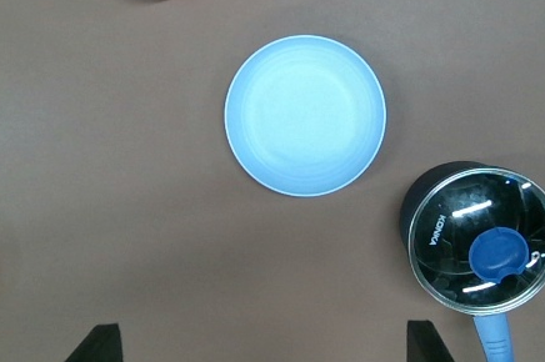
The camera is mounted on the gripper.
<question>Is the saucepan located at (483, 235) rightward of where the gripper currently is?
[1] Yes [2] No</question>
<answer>1</answer>
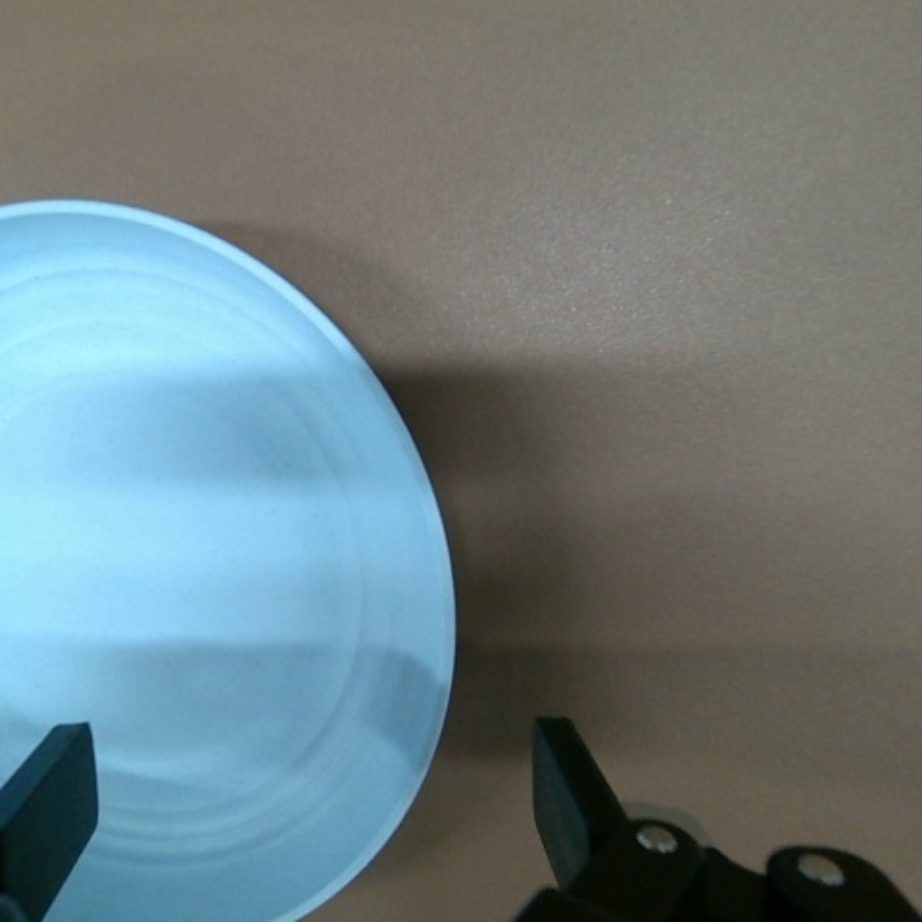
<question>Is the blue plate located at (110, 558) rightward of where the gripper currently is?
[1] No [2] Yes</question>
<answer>1</answer>
